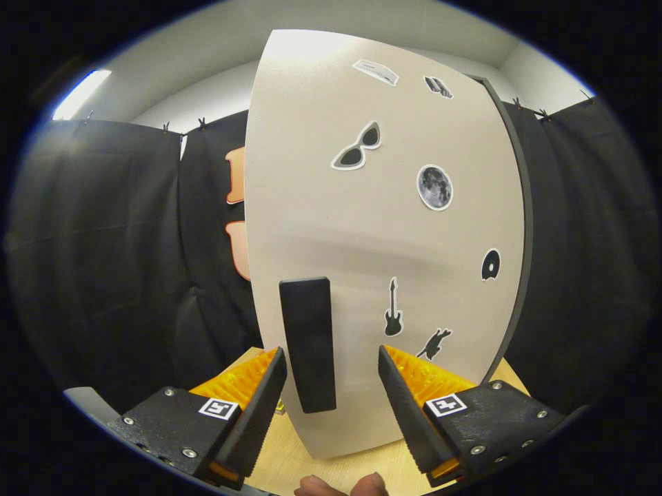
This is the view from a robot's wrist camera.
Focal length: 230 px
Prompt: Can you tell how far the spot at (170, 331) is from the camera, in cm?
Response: roughly 71.8 cm

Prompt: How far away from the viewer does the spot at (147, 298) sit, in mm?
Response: roughly 660 mm

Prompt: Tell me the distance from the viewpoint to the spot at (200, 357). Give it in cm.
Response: roughly 78.8 cm

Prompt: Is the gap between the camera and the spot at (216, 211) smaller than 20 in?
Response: no

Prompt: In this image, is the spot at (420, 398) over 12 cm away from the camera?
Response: no

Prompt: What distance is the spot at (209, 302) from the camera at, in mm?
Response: roughly 888 mm

